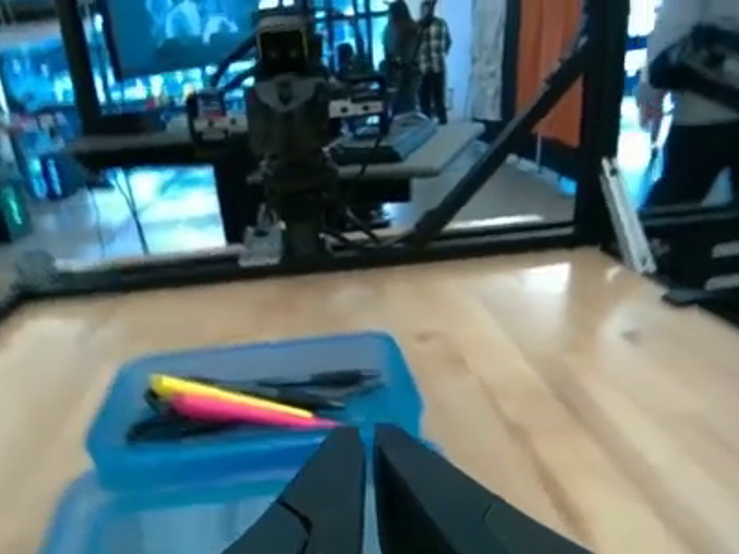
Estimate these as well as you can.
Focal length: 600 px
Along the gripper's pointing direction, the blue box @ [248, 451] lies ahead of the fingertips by 22 cm.
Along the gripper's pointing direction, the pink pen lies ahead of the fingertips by 30 cm.
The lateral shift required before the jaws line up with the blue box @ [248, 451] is 4 cm left.
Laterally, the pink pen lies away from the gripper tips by 9 cm left.
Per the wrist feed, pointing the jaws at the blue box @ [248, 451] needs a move down.
